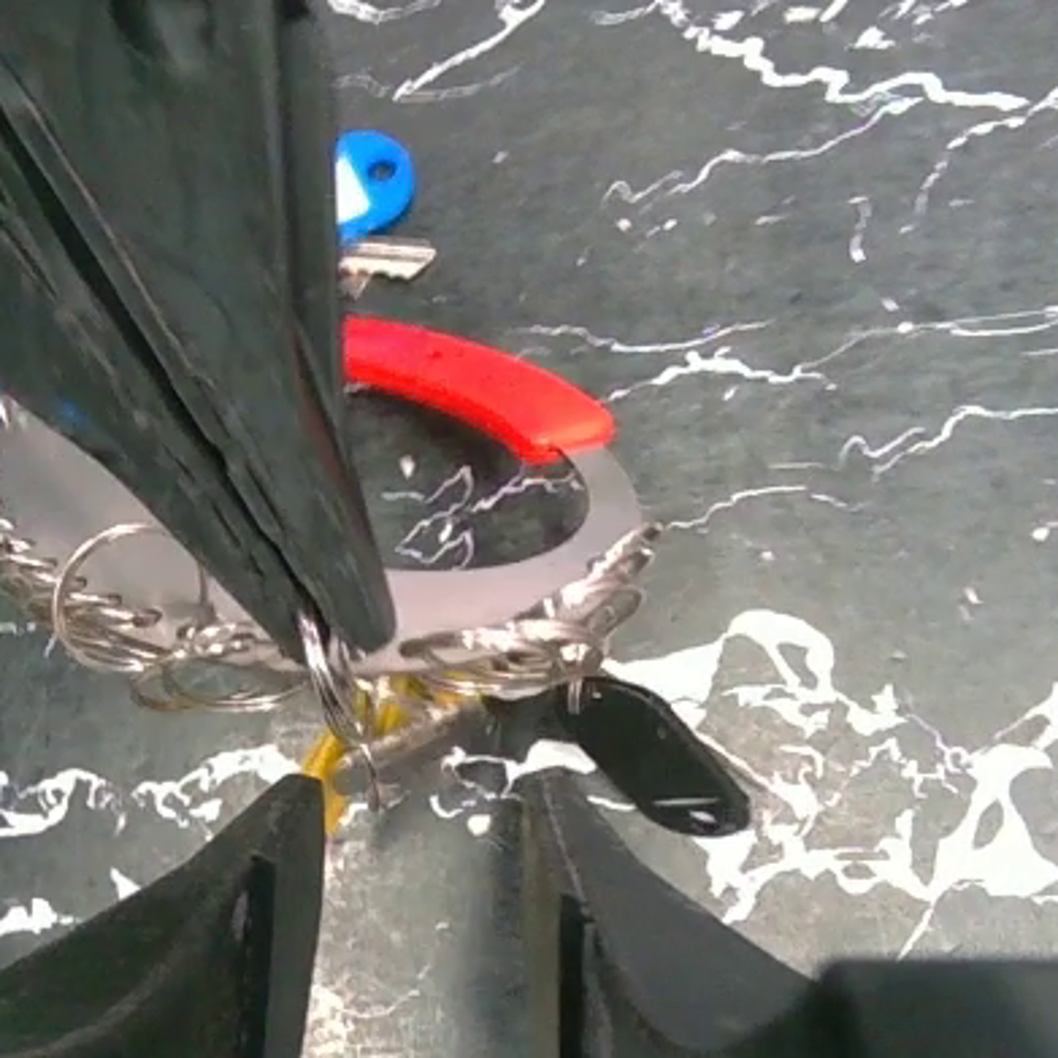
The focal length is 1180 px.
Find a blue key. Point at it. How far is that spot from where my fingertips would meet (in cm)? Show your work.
Where the fingertips would meet: pixel (416, 801), depth ~ 14.9 cm
Blue key: pixel (369, 161), depth ~ 24.1 cm
Ahead = object depth - fingertip depth = 24.1 - 14.9 = 9.2 cm
Right of the fingertips ~ -1.5 cm
Down from the fingertips ~ -12.1 cm
Distance = sqrt(ahead**2 + right**2 + down**2) = sqrt(9.2**2 + (-1.5)**2 + (-12.1)**2) = 15.3 cm
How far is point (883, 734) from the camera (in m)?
0.22
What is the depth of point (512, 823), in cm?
22.6
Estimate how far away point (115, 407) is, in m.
0.11
